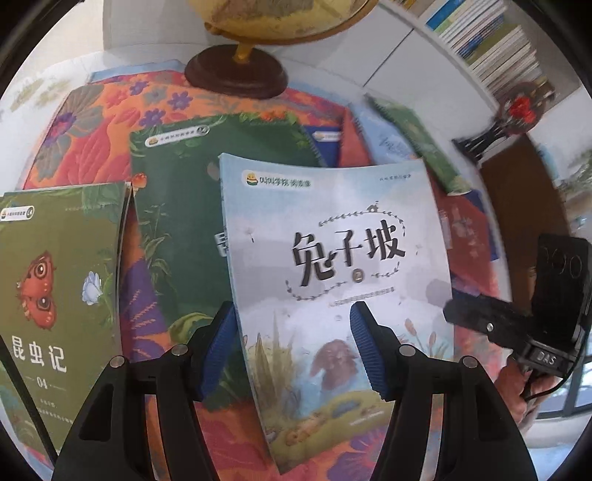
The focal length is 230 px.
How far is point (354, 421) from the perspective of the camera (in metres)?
0.127

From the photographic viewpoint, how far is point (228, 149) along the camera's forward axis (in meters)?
0.170

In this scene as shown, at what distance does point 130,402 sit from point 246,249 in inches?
4.08

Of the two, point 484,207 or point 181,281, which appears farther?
point 484,207

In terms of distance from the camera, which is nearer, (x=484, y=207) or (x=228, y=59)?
(x=228, y=59)

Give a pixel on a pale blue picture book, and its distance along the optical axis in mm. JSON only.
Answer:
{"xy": [333, 241], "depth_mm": 152}

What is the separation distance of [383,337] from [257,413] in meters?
0.110

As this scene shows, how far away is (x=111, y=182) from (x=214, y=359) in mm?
152

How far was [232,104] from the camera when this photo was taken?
19.1 cm

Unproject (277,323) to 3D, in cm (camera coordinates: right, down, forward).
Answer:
(-1.0, 4.6, 13.0)

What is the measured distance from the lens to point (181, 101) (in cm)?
16.9

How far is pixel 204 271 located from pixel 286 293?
0.180 ft

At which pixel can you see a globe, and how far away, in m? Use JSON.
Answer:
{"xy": [236, 70], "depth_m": 0.205}

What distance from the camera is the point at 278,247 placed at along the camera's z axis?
0.459 ft

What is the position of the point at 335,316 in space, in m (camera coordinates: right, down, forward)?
(0.027, 0.045, 0.141)

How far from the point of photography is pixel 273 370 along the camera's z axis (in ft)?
0.405

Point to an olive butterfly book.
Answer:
(55, 278)

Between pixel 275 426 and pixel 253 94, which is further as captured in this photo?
pixel 253 94

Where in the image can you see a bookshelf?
(491, 44)

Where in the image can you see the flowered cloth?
(103, 122)

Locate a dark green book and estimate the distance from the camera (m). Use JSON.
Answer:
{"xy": [177, 192], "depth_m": 0.144}

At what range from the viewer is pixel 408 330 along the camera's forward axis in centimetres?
15.3

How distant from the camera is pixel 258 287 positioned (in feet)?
0.425
